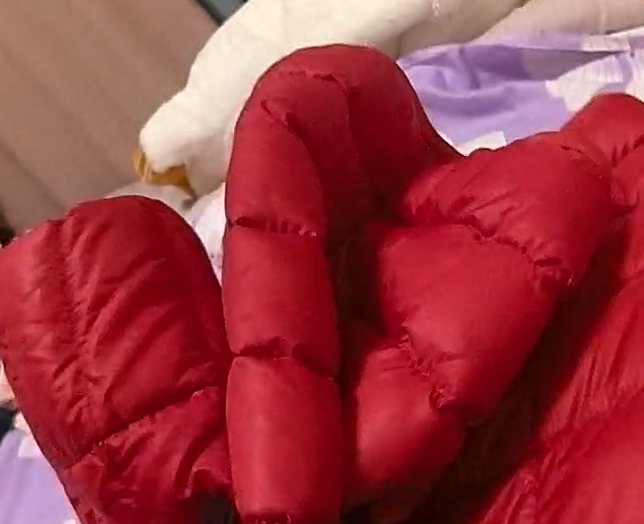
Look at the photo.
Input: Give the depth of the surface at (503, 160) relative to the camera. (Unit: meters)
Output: The depth of the surface at (503, 160) is 0.135 m.
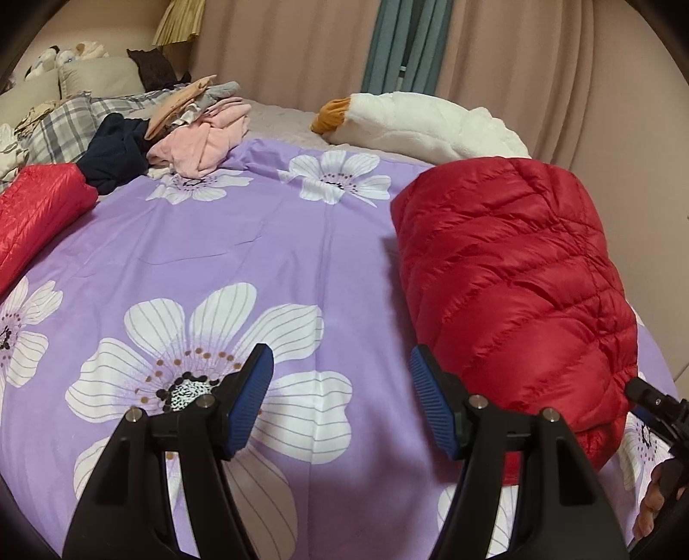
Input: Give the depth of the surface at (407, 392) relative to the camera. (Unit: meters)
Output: The depth of the surface at (407, 392) is 0.195 m.
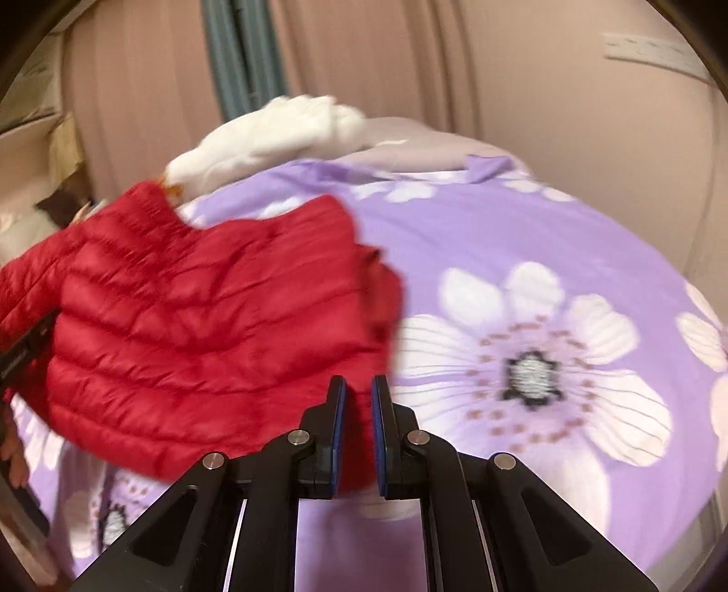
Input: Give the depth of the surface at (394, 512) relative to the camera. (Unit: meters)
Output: The depth of the surface at (394, 512) is 0.120 m.
